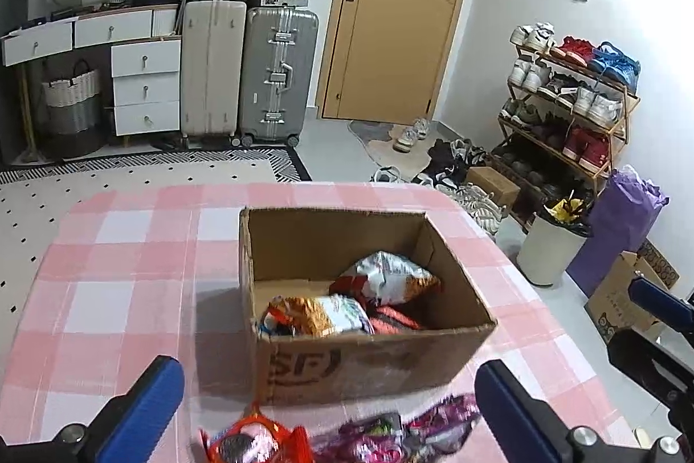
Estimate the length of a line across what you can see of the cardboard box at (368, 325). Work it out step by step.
Real size ≈ 18.9 cm
Opposite edges: (365, 211), (371, 396)
Size in the image = √((371 − 365)² + (396 − 211)²) = 185 px
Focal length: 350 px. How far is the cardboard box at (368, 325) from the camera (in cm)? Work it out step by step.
Depth = focal length × real size / size in the image = 350 × 18.9 / 185 = 35.8 cm
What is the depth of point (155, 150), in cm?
162.8
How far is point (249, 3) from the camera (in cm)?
146.6
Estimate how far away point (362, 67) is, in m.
2.24
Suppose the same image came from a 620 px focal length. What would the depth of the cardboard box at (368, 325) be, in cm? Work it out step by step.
Depth = focal length × real size / size in the image = 620 × 18.9 / 185 = 63.3 cm
